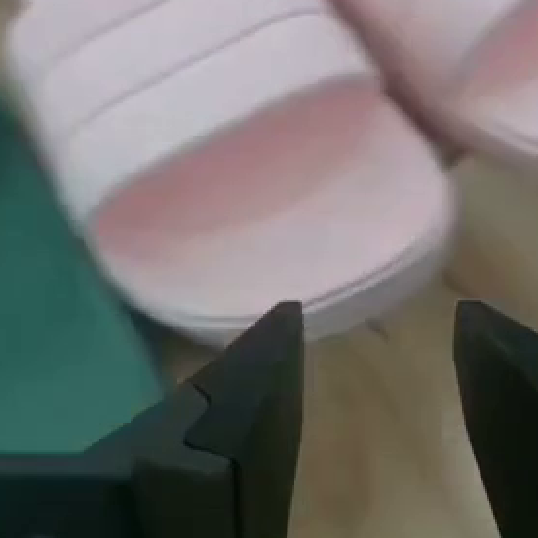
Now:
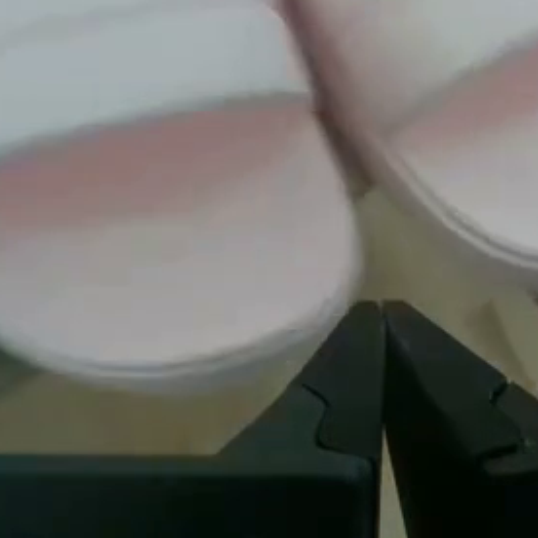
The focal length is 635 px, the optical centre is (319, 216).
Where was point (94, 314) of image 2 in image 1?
[243, 291]
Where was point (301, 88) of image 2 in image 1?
[359, 70]
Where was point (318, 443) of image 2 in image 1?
on the gripper
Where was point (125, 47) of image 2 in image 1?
[222, 72]
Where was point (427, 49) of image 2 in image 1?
[463, 9]
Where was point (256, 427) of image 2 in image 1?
on the gripper
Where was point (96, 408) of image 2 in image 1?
hidden
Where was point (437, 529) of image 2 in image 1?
on the gripper
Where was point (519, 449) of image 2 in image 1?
on the gripper
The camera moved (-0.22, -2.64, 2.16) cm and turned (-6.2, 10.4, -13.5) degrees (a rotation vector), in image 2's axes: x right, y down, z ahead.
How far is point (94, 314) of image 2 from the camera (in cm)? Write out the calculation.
Match in image 1: (243, 291)
Lens distortion: small
Corrected for the turn = (243, 291) rotated by (6.2, -10.4, 13.5) degrees = (116, 190)
Parallax in y = 190 − 314 = -124 px
Pixels from centre = 190 − 216 = -26 px
Depth = (focal length × move down − pixels from centre × move ahead) ÷ parallax = (635 × (-2.64) − (-26) × 2.16) ÷ (-124) = (-1676.4 − (-56.16)) ÷ (-124) = -1620.24 ÷ (-124) = 13.1 cm
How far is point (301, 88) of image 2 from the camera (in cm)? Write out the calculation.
Match in image 1: (359, 70)
Lens distortion: small
Corrected for the turn = (359, 70) rotated by (6.2, -10.4, 13.5) degrees = (286, -4)
Parallax in y = -4 − 88 = -92 px
Pixels from centre = -4 − 216 = -220 px
Depth = (focal length × move down − pixels from centre × move ahead) ÷ parallax = (635 × (-2.64) − (-220) × 2.16) ÷ (-92) = (-1676.4 − (-475.2)) ÷ (-92) = -1201.2 ÷ (-92) = 13.1 cm
